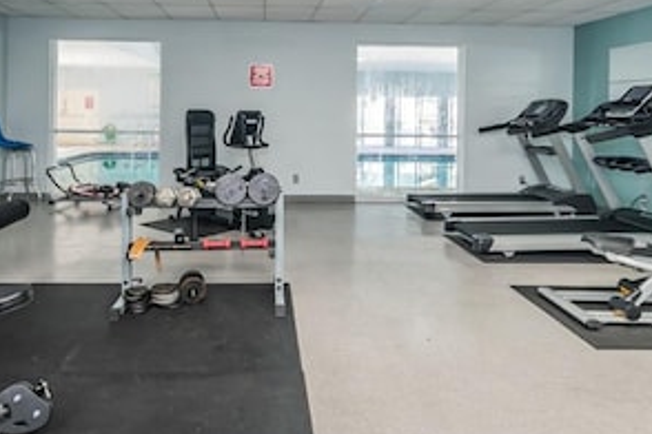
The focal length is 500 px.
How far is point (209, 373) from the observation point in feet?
7.71

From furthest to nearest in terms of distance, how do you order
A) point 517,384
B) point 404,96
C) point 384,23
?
point 404,96
point 384,23
point 517,384

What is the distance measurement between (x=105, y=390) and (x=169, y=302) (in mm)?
949

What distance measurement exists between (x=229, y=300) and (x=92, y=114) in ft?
14.7

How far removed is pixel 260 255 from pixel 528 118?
3.45m

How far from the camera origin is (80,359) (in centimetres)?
240

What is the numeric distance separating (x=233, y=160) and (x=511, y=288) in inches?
159

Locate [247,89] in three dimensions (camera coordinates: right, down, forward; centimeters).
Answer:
(-110, -176, 643)

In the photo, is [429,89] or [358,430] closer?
[358,430]

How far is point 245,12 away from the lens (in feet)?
18.6

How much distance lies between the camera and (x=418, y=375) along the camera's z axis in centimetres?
252

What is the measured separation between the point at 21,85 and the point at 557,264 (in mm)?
6533

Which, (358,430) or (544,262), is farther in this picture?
(544,262)

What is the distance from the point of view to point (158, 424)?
1.96m

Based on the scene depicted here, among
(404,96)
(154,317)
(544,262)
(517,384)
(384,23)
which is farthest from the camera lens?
(404,96)

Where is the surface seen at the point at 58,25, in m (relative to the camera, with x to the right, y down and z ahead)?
(-3.57, -2.55, 5.95)

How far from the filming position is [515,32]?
678 cm

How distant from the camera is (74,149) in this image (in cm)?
646

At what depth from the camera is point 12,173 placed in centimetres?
613

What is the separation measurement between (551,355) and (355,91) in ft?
14.9

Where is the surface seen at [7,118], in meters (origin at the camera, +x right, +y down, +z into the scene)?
(-4.28, -1.34, 6.14)

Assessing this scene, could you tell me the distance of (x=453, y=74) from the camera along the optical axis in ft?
25.4

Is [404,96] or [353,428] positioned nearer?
[353,428]
